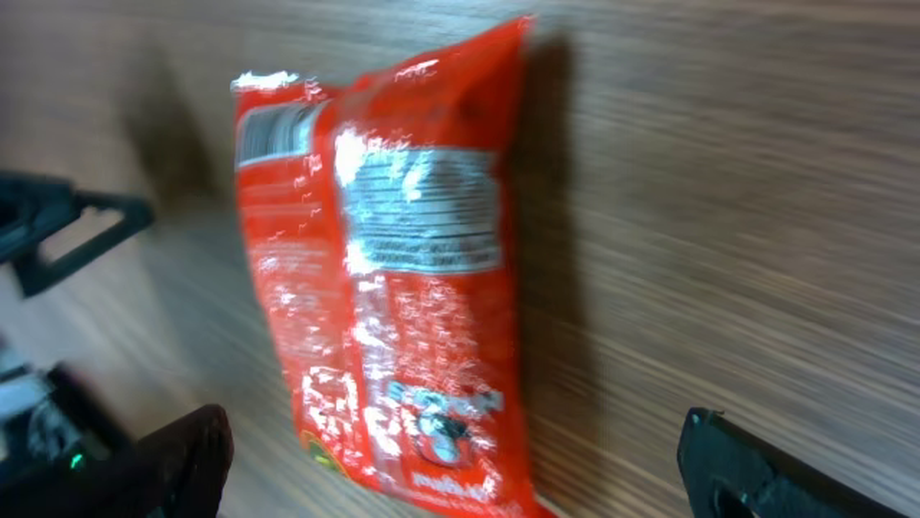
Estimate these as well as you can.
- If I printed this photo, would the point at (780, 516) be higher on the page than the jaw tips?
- No.
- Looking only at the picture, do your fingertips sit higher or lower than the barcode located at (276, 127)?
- Lower.
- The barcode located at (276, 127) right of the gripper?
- No.
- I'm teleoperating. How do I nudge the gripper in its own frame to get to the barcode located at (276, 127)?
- Left: 5.4 cm / up: 4.9 cm / forward: 7.0 cm.
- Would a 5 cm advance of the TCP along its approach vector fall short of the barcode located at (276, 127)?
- Yes.
